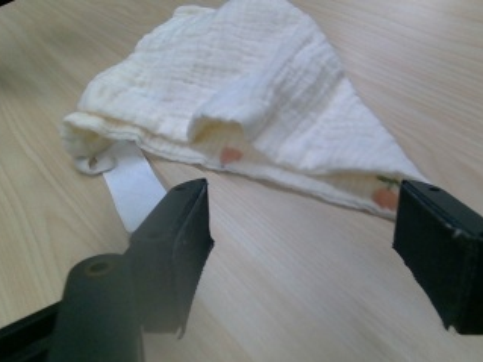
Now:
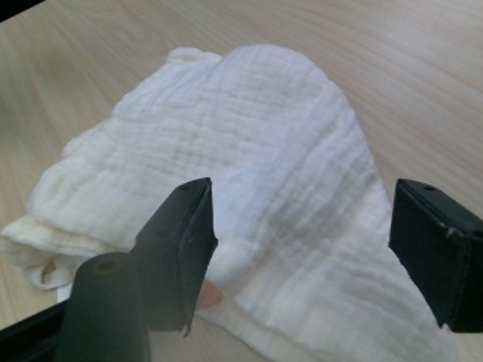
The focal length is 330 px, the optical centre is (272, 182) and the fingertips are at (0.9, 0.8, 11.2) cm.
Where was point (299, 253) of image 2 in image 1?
[295, 119]
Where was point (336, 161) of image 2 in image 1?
[316, 58]
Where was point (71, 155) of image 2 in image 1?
[108, 74]
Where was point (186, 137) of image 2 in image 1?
[202, 55]
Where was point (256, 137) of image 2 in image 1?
[255, 52]
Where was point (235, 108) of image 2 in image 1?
[238, 34]
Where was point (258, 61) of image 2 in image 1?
[251, 3]
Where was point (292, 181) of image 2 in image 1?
[287, 68]
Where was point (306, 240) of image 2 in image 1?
[299, 110]
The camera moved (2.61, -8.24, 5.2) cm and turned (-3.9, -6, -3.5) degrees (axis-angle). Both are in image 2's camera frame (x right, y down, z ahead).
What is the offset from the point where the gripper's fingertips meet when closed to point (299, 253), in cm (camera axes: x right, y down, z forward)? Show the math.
Same point in image 1: (295, 119)
Lens distortion: small
Corrected for the turn = (295, 119) rotated by (3.9, 6, 3.5) degrees = (335, 97)
Shift in y = 97 − 253 = -156 px
Pixels from centre = 97 − 182 = -85 px
Depth = (focal length × move down − pixels from centre × move ahead) ÷ shift = (330 × (-8.24) − (-85) × 5.2) ÷ (-156) = (-2719.2 − (-442)) ÷ (-156) = -2277.2 ÷ (-156) = 14.6 cm
Right of the camera = (x − centre x) × depth ÷ focal length = (299 − 272) × 14.6 ÷ 330 = 1.2 cm
Down from the camera = (y − centre y) × depth ÷ focal length = (253 − 182) × 14.6 ÷ 330 = 3.1 cm
From the fingertips = (right, down, depth) − fingertips = (1.2, 3.1, 14.6) − (0.9, 0.8, 11.2) = (0.3, 2.3, 3.4) cm
Between the fingers? no
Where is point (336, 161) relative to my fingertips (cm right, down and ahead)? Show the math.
Same point in image 1: (316, 58)
Lens distortion: small
Corrected for the turn = (316, 58) rotated by (3.9, 6, 3.5) degrees = (362, 33)
Shift in y = 33 − 161 = -128 px
Pixels from centre = 33 − 182 = -149 px
Depth = (focal length × move down − pixels from centre × move ahead) ÷ shift = (330 × (-8.24) − (-149) × 5.2) ÷ (-128) = (-2719.2 − (-774.8)) ÷ (-128) = -1944.4 ÷ (-128) = 15.2 cm
Right of the camera = (x − centre x) × depth ÷ focal length = (336 − 272) × 15.2 ÷ 330 = 2.9 cm
Down from the camera = (y − centre y) × depth ÷ focal length = (161 − 182) × 15.2 ÷ 330 = -1.0 cm
From the fingertips = (right, down, depth) − fingertips = (2.9, -1.0, 15.2) − (0.9, 0.8, 11.2) = (2.0, -1.8, 4.0) cm
Between the fingers? no
